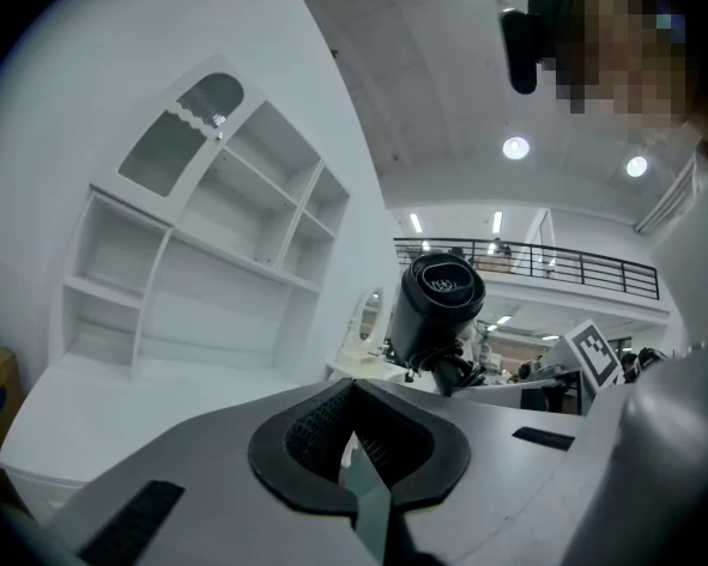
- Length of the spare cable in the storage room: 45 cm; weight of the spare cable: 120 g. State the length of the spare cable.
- 45 cm
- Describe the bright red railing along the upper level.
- The railing along the upper level is black, not red, with horizontal bars.
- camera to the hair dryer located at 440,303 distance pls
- I'd estimate 13.5 cm.
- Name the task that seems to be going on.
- Possibly handling a hair dryer at a dressing table
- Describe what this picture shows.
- A wide-angle view from a gripper shows a white shelving unit with empty compartments on the left, a dark rounded device that looks like a hair dryer in the middle, and a large room with a railed upper level behind.
